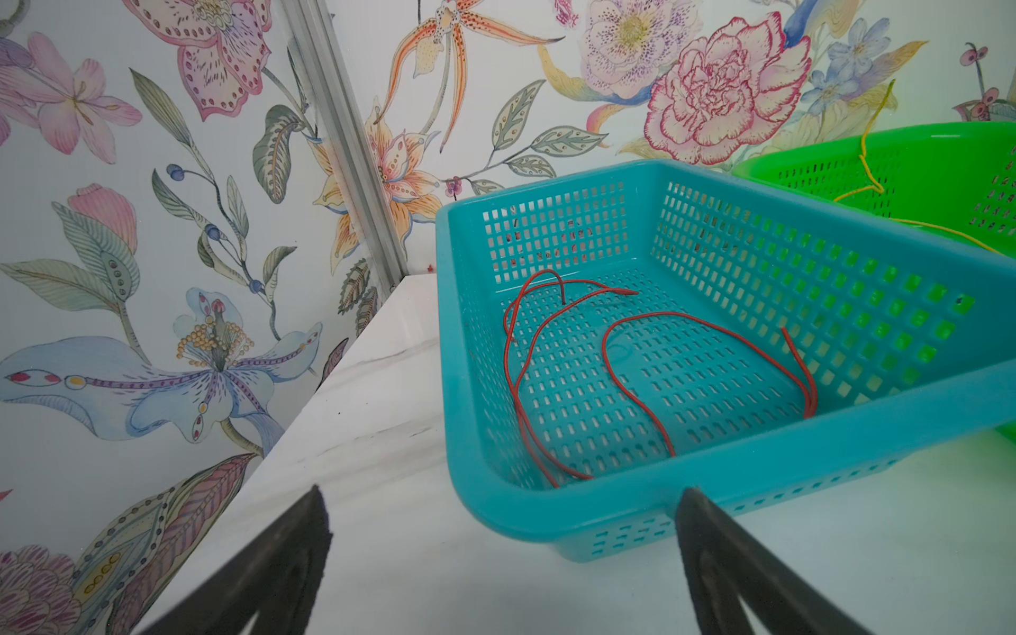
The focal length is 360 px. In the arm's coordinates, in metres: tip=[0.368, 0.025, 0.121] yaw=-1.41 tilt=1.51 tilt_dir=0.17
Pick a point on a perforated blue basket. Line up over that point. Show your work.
Perforated blue basket: at (894, 302)
Spot straight below the gripper: (510, 540)
Offset right in the picture ≈ 0.210 m
Offset up in the picture ≈ 0.111 m
Picture right, in the arm's axes = (cos(yaw), sin(yaw)) = (cos(-1.41), sin(-1.41)) = (0.160, -0.987)
Picture up, in the arm's axes = (-sin(yaw), cos(yaw)) = (0.987, 0.160)
Move = offset right × picture right + offset up × picture up = 0.210 × (0.160, -0.987) + 0.111 × (0.987, 0.160) = (0.143, -0.190) m
Target = tip + move = (0.368, 0.025) + (0.143, -0.190) = (0.511, -0.165) m
Distance to move = √(0.143² + (-0.190)²) = 0.238 m
Already lined up (within 0.02 m)? 0.238 ≥ 0.02, so no
